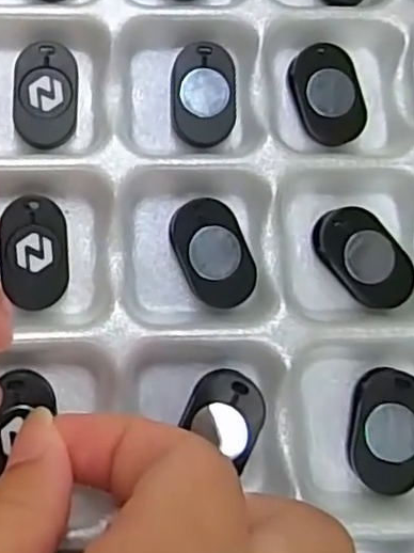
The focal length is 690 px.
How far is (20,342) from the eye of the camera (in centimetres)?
17.2

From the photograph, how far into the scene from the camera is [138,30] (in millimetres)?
189

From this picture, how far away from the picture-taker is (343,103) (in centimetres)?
19.5

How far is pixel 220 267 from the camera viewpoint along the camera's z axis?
185 mm

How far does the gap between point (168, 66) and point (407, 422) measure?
113 mm

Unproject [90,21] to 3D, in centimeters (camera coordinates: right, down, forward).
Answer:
(-3.2, -7.1, 18.3)

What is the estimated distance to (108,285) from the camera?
7.07 inches

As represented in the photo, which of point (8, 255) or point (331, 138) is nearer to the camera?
point (8, 255)

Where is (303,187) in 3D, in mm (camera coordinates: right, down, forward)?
(27, -25, 195)

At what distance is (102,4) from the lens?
0.598 ft

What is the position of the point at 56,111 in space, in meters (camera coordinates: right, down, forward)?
(-0.041, -0.045, 0.182)

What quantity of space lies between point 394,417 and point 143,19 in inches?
4.86

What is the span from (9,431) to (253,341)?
64 mm

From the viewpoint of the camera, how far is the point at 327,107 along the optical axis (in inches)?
7.63

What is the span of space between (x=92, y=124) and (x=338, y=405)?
9.9cm

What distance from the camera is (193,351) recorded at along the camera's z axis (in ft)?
0.601

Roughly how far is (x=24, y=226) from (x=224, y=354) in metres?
0.061

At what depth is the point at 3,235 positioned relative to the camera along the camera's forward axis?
6.88 inches

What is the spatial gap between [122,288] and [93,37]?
0.072m
